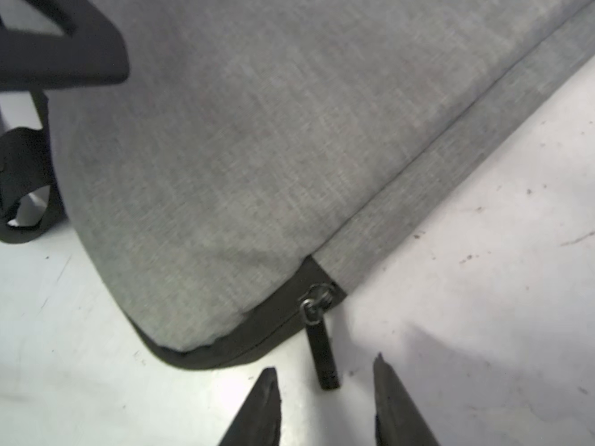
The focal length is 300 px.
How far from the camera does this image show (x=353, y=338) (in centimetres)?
11.8

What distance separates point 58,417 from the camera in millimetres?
142

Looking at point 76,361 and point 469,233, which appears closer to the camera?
point 469,233

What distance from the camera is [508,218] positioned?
0.113 metres

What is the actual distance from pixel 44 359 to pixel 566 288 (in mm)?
224

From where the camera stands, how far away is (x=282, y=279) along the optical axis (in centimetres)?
10.9

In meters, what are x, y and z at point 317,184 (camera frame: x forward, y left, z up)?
(0.105, -0.007, 0.013)

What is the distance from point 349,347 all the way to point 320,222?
0.048 m

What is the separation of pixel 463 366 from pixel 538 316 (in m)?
0.032

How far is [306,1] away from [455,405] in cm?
15.5

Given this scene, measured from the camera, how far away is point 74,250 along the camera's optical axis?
167 mm

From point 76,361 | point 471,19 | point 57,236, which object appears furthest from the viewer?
point 57,236

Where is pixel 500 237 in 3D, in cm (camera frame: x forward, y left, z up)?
(11.2, -8.0, -0.6)

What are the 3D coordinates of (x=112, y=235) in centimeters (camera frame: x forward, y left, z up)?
(12.4, 7.1, -0.4)

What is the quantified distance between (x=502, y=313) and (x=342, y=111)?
0.091 m

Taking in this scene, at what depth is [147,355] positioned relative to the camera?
139 millimetres

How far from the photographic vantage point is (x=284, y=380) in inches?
4.73

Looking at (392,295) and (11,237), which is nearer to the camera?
(392,295)

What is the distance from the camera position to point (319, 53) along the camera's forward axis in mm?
115

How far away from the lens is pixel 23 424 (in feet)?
0.479

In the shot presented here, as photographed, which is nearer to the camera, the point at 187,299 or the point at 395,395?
the point at 395,395

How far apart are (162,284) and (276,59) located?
91 millimetres

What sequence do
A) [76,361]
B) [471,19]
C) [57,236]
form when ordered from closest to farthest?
1. [471,19]
2. [76,361]
3. [57,236]
